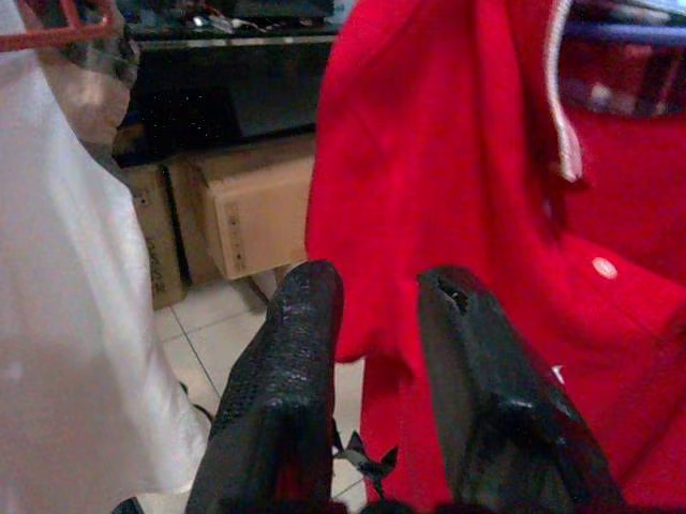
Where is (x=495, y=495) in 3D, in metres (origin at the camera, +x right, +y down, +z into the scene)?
(0.021, 0.034, 0.062)

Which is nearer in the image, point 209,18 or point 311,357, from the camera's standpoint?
point 311,357

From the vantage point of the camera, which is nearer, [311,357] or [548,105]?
[311,357]

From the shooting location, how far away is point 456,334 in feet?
0.235

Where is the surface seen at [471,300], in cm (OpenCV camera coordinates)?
(2.2, 0.7, 7.7)

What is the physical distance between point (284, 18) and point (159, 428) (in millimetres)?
680

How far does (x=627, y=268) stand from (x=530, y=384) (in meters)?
0.177

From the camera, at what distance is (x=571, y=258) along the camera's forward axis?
8.38 inches

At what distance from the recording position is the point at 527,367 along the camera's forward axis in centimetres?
6.5

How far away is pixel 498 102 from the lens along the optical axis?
195 mm

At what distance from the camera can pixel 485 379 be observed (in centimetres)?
6.3

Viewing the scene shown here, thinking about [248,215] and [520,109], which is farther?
[248,215]

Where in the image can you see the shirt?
(472, 182)

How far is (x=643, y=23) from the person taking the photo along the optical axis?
7.16 inches

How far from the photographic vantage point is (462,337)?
0.230ft

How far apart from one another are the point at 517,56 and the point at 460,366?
17.0 centimetres

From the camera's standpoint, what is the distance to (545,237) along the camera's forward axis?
0.211 meters

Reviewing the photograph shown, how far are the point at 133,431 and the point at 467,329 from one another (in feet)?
1.181
